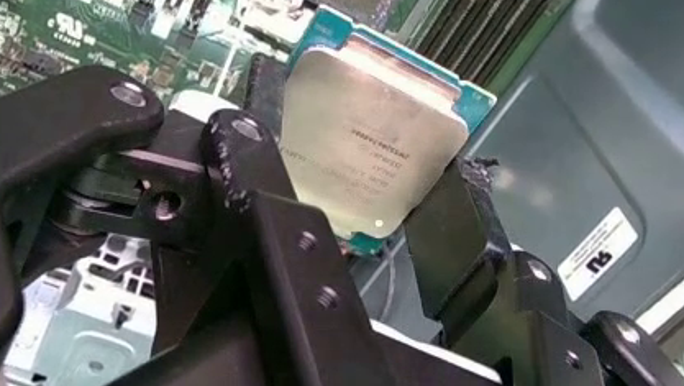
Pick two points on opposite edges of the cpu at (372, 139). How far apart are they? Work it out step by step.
True size ≈ 4.3 cm
Endpoints: (284, 86), (439, 179)
Size in pixels = √((439 − 284)² + (179 − 86)²) = 181 px
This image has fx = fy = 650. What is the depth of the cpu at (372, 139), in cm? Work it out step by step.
Distance = focal length × true size / size in pixels = 650 × 4.3 / 181 = 15.4 cm
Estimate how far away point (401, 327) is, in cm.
30.4
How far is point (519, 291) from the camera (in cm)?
11.1
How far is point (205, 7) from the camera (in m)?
0.270
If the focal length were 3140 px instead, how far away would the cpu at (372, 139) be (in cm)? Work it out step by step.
Distance = focal length × true size / size in pixels = 3140 × 4.3 / 181 = 74.6 cm
